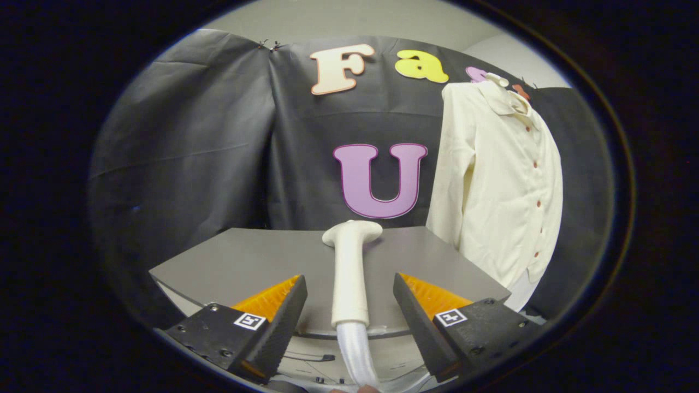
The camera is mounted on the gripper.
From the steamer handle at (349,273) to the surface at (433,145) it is 574 millimeters.
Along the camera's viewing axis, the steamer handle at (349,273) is 165 millimeters out.
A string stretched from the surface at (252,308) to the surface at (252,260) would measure 201 millimeters.
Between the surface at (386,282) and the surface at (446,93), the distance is 416 millimeters.
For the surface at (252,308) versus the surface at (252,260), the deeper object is the surface at (252,260).
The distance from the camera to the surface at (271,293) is 106 millimeters.
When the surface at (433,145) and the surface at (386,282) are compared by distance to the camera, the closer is the surface at (386,282).
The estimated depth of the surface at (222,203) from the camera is 389 millimeters.
